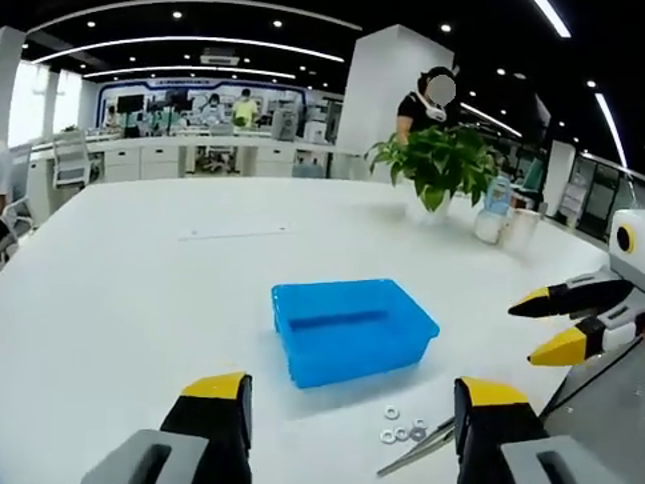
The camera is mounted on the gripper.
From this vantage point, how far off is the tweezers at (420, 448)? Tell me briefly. 19.2 centimeters, roughly.
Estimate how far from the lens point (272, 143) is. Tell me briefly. About 261.4 centimeters.
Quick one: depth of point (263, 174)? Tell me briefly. About 268.9 centimeters.
